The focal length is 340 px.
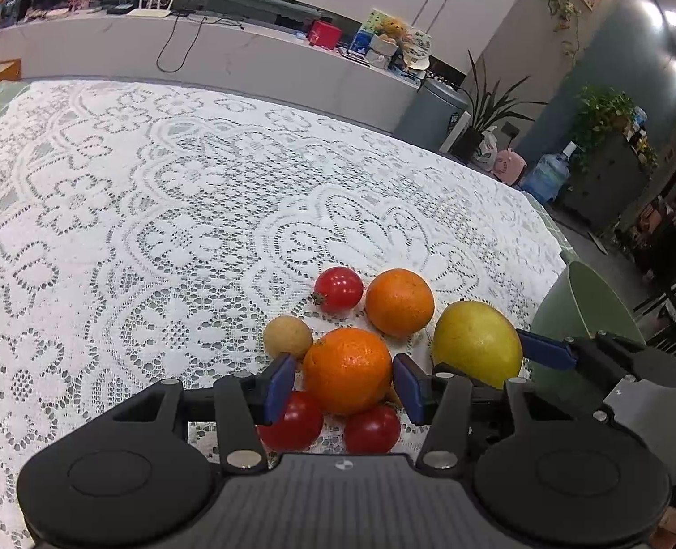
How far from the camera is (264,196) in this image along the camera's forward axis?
27.6 centimetres

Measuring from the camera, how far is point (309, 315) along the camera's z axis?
21.6 cm

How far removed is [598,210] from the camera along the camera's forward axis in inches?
98.93

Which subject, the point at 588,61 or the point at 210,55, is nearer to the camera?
the point at 210,55

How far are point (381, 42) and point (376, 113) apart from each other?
40.7 cm

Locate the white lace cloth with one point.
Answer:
(163,207)

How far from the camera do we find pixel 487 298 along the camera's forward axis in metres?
0.31

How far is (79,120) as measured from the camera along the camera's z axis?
244mm

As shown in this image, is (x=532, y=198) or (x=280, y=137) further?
(x=532, y=198)

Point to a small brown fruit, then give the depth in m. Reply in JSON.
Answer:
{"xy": [288, 338], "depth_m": 0.173}

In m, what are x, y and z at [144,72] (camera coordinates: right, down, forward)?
(-0.893, -0.934, 1.139)

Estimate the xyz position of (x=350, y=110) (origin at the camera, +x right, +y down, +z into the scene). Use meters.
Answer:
(0.063, -0.847, 1.584)

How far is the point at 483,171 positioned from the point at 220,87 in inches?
68.05

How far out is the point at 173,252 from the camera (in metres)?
0.20

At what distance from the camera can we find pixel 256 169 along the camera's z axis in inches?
11.67

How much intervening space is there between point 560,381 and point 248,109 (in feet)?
1.45

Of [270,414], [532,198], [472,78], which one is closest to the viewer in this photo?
[270,414]

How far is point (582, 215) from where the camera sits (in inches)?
100.04

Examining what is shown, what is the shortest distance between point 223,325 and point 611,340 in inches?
9.54
